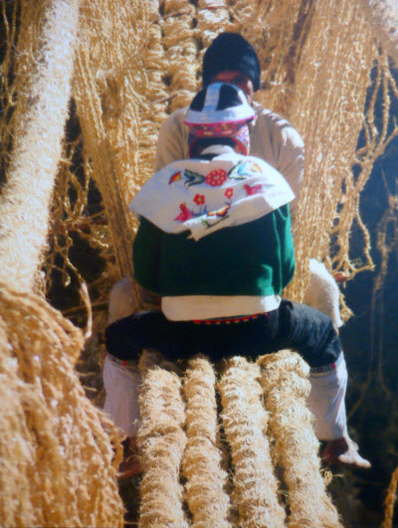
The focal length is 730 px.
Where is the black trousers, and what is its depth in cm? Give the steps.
Location: (229, 335)
Endpoints: (105, 337), (336, 335)
Span in pixels = √((336 - 105)² + (337 - 335)²) = 231 px
Actual span ≈ 69.0 cm
Depth = focal length × actual span / span in pixels = 730 × 69.0 / 231 = 218.1 cm
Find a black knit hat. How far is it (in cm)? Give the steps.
Location: (231, 58)
Endpoints: (204, 55), (259, 63)
Span in pixels = √((259 - 204)² + (63 - 55)²) = 56 px
Actual span ≈ 20.0 cm
Depth = focal length × actual span / span in pixels = 730 × 20.0 / 56 = 260.7 cm
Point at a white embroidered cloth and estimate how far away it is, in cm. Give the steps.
Location: (211, 193)
Endpoints: (129, 205), (287, 183)
Span in pixels = √((287 - 129)² + (205 - 183)²) = 160 px
Actual span ≈ 44.7 cm
Depth = focal length × actual span / span in pixels = 730 × 44.7 / 160 = 203.9 cm
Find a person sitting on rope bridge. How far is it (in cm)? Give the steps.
Location: (224, 267)
Endpoints: (194, 97), (325, 458)
Span in pixels = √((325 - 194)² + (458 - 97)²) = 384 px
Actual span ≈ 111.1 cm
Depth = focal length × actual span / span in pixels = 730 × 111.1 / 384 = 211.2 cm
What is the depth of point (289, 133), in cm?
253.7
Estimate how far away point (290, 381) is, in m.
2.113
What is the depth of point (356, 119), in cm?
270.4
